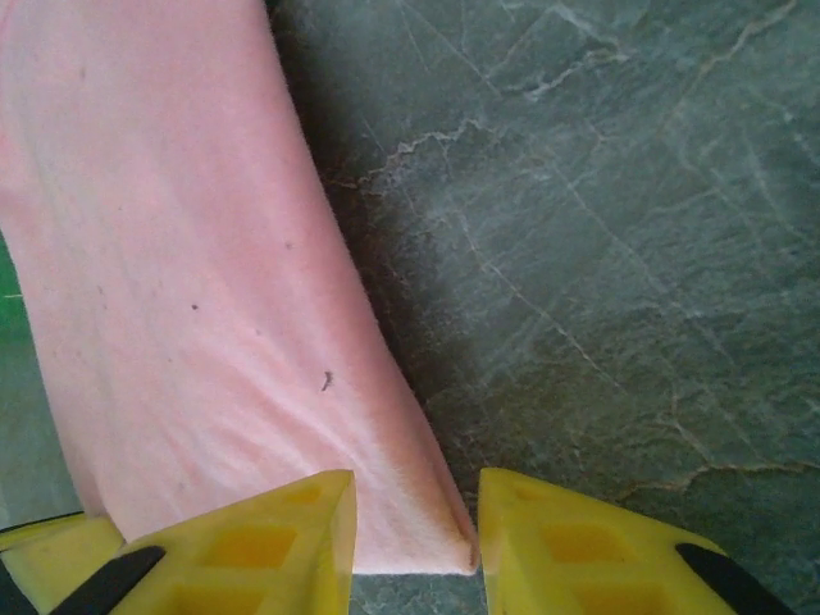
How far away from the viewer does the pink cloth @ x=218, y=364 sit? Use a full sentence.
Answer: The range from the camera to the pink cloth is 13.1 cm.
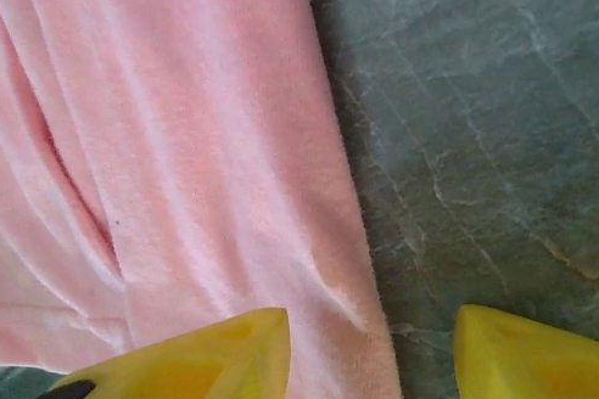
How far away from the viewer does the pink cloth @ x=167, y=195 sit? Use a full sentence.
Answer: The range from the camera to the pink cloth is 11.6 cm.
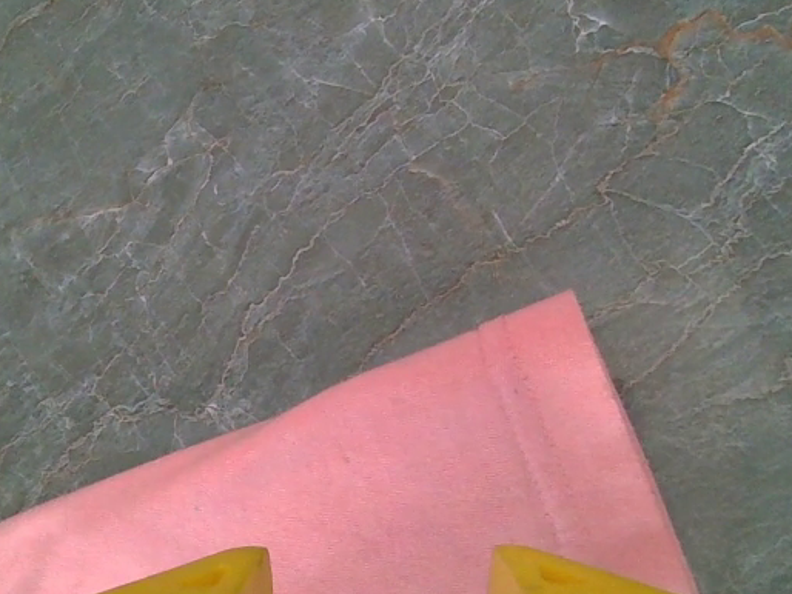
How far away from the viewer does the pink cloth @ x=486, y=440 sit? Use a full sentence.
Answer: The range from the camera to the pink cloth is 14.7 cm.
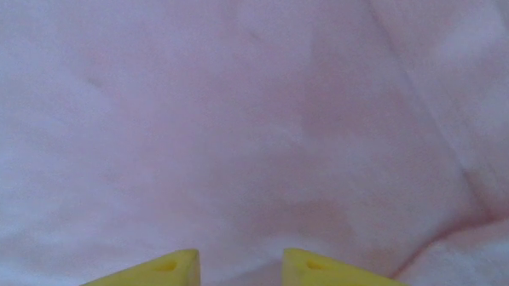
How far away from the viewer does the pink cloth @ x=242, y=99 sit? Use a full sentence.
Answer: The range from the camera to the pink cloth is 10.3 cm.
